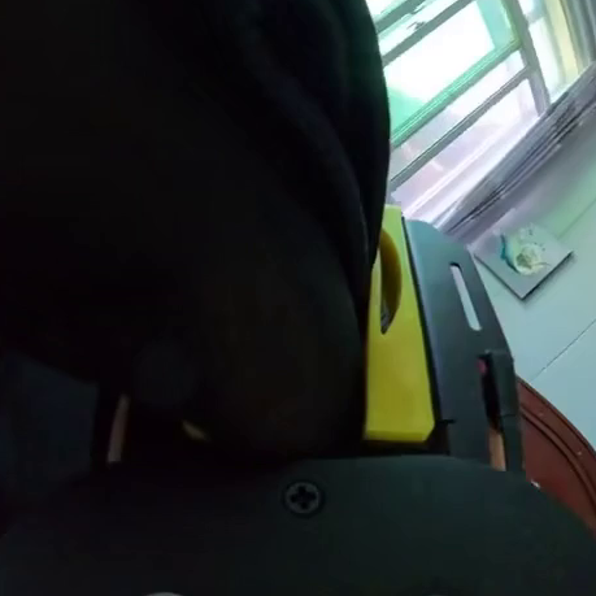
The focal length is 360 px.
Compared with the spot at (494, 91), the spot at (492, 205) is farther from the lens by 0.73 meters.
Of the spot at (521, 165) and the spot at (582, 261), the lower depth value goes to the spot at (582, 261).
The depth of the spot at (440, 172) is 4.13 meters.
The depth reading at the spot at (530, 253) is 3.93 meters.
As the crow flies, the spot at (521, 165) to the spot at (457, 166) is 0.97 meters.
